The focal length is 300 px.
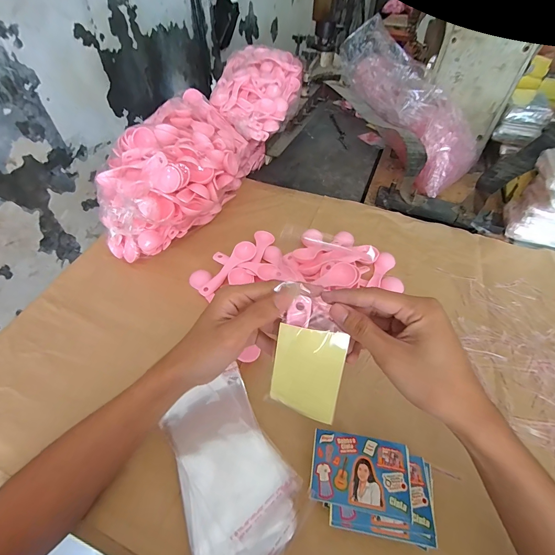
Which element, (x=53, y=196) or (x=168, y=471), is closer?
(x=168, y=471)

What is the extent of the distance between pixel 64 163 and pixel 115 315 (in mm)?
750

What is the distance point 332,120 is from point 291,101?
0.289 metres

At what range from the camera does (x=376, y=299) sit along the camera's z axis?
240 mm

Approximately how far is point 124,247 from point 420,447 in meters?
0.500

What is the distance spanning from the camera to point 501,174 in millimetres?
568

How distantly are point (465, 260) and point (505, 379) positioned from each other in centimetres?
21.8

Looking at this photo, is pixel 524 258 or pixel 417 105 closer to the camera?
pixel 524 258

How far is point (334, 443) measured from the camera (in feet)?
1.000

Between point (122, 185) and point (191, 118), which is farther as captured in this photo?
point (191, 118)

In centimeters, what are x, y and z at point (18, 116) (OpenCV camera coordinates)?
(-67.3, -41.7, 78.3)

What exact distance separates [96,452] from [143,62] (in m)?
1.272

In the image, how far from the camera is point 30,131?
0.812 meters

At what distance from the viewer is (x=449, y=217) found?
1.946ft

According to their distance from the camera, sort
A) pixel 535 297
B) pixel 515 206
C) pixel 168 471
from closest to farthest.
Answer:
pixel 168 471 → pixel 535 297 → pixel 515 206

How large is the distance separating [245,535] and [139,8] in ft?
4.683

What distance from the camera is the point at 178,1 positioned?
1159 mm

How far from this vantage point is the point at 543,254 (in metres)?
0.536

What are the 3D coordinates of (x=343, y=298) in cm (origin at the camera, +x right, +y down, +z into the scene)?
(5.4, 1.7, 25.0)

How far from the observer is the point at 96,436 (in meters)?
0.264

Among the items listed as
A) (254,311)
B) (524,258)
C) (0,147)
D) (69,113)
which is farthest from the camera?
(69,113)

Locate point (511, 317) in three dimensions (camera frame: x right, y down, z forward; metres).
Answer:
(0.342, 0.058, 0.440)

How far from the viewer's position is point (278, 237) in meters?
0.559
